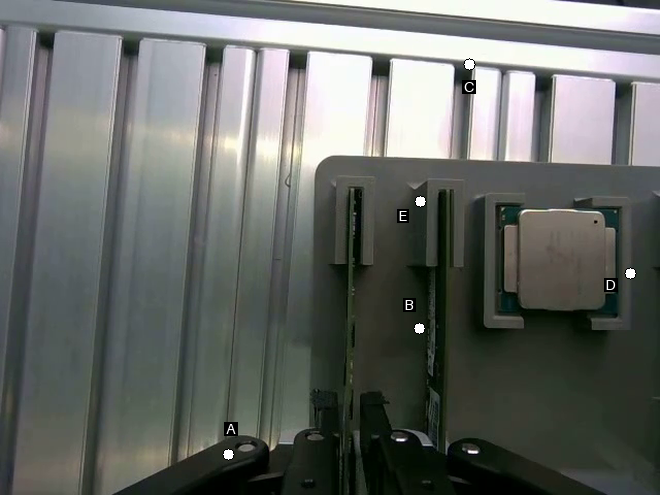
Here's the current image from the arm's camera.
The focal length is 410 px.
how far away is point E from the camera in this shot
6.8 in

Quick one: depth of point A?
3.8 in

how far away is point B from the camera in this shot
7.2 in

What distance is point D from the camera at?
6.9 in

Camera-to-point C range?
7.7 in

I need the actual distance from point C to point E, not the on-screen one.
3.1 in

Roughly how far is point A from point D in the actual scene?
7.0 in

